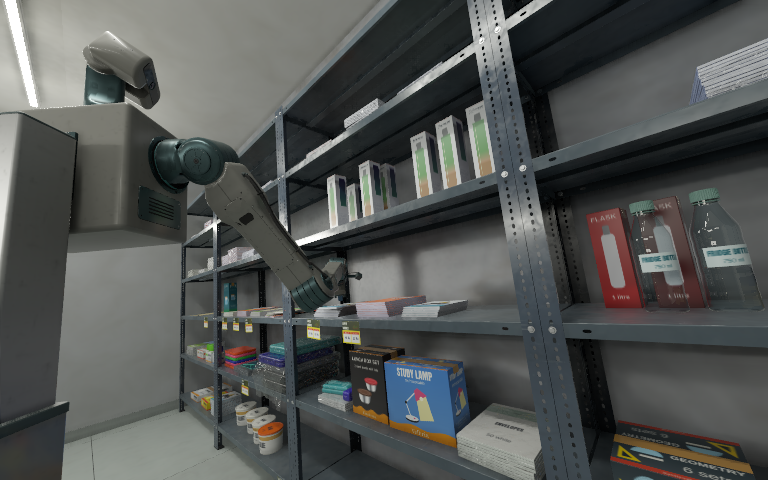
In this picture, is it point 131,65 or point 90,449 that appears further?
point 90,449

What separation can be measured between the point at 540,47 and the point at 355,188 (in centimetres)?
98.8

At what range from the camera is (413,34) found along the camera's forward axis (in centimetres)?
118.0

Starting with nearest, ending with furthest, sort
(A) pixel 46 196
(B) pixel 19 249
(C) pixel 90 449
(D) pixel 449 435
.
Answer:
(B) pixel 19 249, (A) pixel 46 196, (D) pixel 449 435, (C) pixel 90 449

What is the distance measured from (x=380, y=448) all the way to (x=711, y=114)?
1.75 m

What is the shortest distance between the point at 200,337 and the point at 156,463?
1.42 m

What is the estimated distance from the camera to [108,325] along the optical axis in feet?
8.87

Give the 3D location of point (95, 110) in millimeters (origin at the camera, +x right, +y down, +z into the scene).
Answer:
(-585, -263, 575)

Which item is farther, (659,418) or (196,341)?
(196,341)

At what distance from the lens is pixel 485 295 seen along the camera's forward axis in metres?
1.14

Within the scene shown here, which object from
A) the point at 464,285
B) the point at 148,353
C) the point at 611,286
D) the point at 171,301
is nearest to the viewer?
the point at 611,286

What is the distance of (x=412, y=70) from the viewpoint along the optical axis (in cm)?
139.6

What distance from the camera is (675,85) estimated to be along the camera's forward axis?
79.6cm

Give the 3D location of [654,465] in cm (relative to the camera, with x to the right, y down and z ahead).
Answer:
(53.2, 44.3, 55.8)

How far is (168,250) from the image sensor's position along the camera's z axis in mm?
3143

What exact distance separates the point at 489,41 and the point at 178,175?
0.86 metres

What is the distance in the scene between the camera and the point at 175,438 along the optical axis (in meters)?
2.30

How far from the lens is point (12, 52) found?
175.9 centimetres

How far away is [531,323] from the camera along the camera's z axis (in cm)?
66.4

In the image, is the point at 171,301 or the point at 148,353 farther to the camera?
the point at 171,301

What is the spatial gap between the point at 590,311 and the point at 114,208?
1.09 m

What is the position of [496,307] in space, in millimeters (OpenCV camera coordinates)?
(405, 243, 1021)

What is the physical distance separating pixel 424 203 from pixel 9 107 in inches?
135.44
